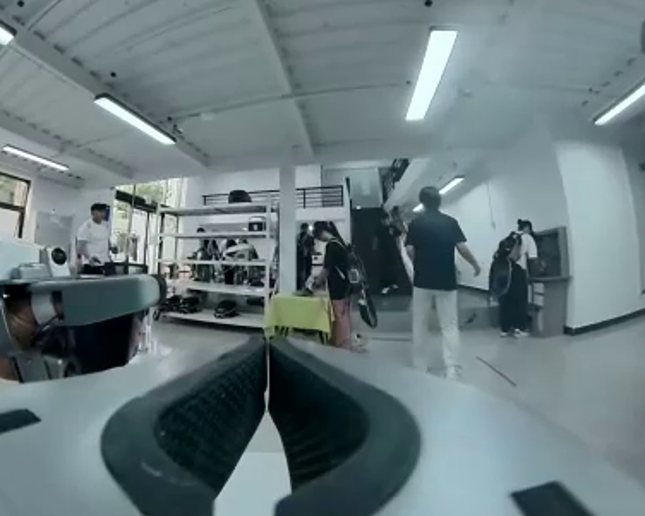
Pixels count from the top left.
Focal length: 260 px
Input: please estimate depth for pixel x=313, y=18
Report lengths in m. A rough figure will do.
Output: 1.51 m.
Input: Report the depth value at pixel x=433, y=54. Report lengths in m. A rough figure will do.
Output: 1.50 m.
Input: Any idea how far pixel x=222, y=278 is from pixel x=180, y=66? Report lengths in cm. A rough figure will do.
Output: 315 cm.
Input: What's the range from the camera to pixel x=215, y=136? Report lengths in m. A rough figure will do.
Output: 3.30 m.
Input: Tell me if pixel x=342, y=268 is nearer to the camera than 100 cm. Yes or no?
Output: No.
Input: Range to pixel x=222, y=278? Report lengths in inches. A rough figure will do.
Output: 158 in.
